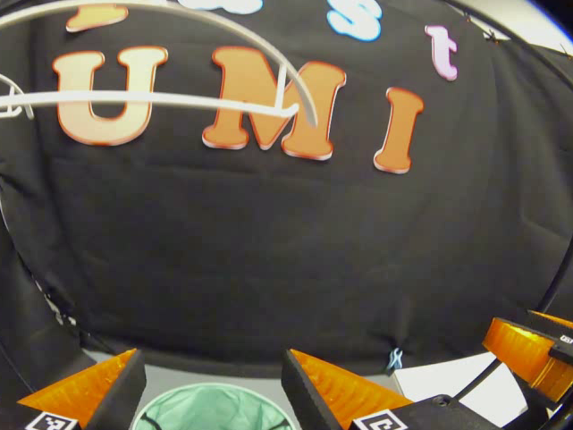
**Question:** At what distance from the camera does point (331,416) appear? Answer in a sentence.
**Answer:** Point (331,416) sits 0.088 meters from the camera.

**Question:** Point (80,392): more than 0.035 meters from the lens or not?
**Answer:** Yes.

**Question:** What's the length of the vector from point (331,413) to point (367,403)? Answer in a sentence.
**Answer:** The direct distance between point (331,413) and point (367,403) works out to 0.019 meters.

